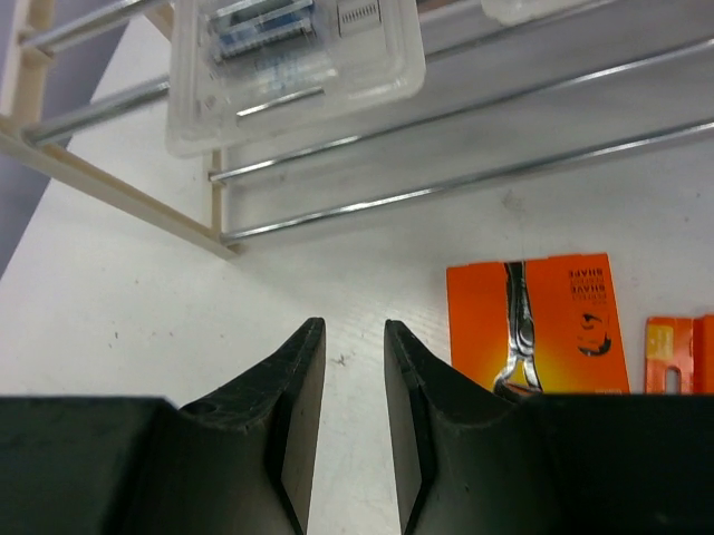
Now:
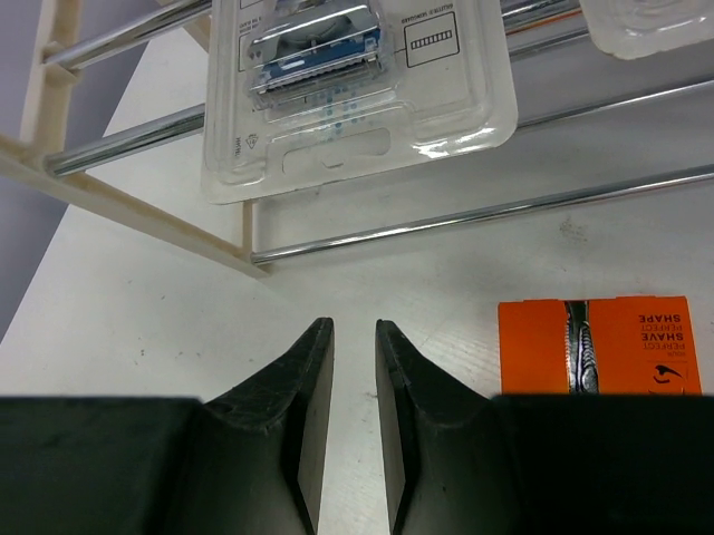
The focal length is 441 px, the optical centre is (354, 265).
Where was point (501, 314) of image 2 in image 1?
[449, 278]
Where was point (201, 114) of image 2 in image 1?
[166, 85]
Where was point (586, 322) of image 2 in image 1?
[523, 281]
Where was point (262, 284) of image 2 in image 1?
[232, 265]
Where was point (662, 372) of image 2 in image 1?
[587, 320]
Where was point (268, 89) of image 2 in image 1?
[223, 58]
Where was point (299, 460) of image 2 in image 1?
on the gripper
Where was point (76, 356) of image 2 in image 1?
[50, 343]
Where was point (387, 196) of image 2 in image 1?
[347, 179]
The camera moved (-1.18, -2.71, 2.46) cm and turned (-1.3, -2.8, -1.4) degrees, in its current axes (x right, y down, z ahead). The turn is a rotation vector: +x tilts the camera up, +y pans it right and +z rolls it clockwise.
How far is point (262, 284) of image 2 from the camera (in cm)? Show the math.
Same point in image 1: (232, 265)
Lens distortion: small
Without the rotation = (232, 265) rotated by (1.3, 2.8, 1.4) degrees = (255, 252)
Parallax in y = 252 - 284 = -32 px
Pixels from centre = 252 - 265 = -13 px
Depth = (focal length · move down - pixels from centre · move ahead) / parallax = (441 · (-2.71) - (-13) · 2.46) / (-32) = (-1195.11 - (-31.98)) / (-32) = -1163.13 / (-32) = 36.3 cm
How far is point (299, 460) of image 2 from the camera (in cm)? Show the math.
Same point in image 1: it moves with the camera, so can't triangulate
Estimated depth ≈ 7.3 cm
